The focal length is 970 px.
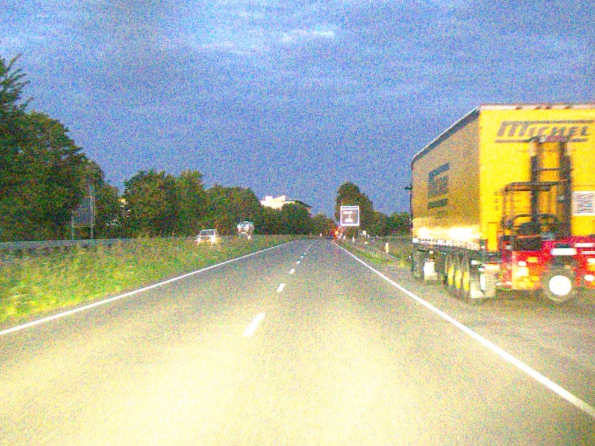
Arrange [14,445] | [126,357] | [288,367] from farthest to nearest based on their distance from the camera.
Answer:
1. [126,357]
2. [288,367]
3. [14,445]

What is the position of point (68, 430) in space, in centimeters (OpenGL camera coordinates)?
(-173, -150, -744)

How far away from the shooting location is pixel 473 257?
19193 mm

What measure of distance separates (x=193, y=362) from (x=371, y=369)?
82.9 inches

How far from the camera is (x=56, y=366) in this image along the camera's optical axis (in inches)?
434

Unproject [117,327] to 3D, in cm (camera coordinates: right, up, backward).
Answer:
(-283, -157, -1542)

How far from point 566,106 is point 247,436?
1373 cm

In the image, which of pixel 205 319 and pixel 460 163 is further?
pixel 460 163

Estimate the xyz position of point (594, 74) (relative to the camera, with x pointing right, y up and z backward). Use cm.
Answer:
(586, 280, -1900)

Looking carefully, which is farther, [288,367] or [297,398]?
[288,367]

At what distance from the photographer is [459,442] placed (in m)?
7.13

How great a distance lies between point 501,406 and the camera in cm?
875

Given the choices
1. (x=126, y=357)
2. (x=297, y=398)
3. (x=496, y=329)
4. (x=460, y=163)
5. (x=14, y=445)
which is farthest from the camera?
(x=460, y=163)

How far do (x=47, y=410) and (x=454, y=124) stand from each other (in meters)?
16.0

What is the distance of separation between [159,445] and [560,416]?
11.3ft

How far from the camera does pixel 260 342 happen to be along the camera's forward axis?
13.4m

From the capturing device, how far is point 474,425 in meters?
7.79

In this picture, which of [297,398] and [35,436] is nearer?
[35,436]

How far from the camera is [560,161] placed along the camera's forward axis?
1891 cm

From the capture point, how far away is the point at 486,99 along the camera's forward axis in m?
19.1

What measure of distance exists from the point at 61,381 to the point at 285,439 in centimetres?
350

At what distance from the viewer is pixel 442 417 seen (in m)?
8.10

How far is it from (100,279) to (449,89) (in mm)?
9657
